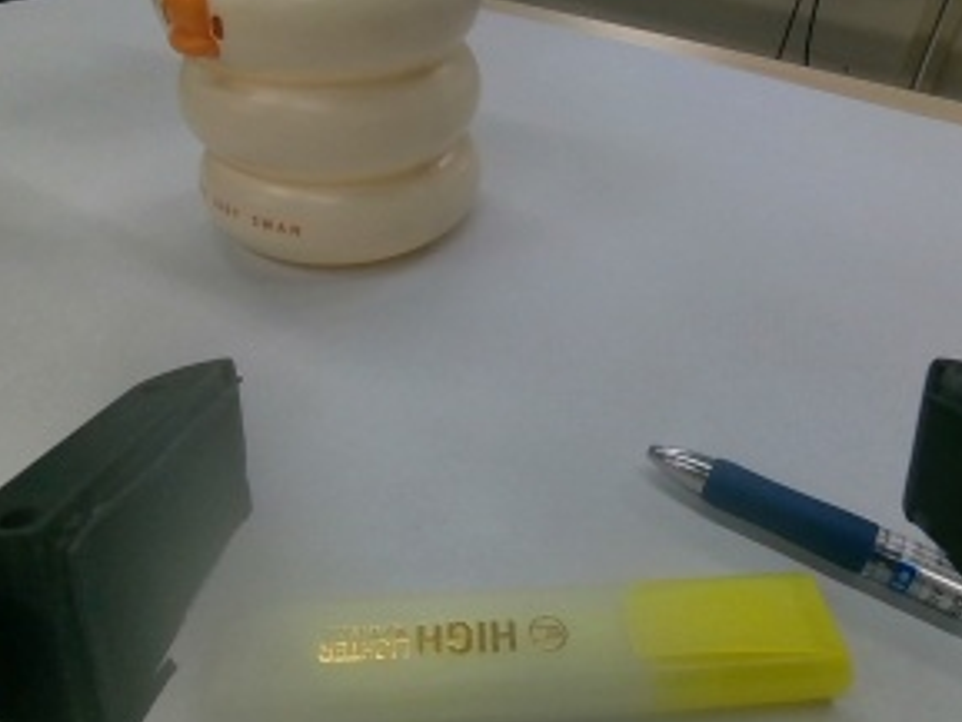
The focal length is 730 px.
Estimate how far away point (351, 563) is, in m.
0.163
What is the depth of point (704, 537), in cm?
17.1
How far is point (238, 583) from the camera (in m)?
0.159
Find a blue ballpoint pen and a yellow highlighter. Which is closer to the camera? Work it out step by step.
Blue ballpoint pen: at (900, 563), depth ≈ 15.7 cm
Yellow highlighter: at (374, 667), depth ≈ 13.1 cm
Comparison: 13.1 < 15.7
Closer to the camera: yellow highlighter
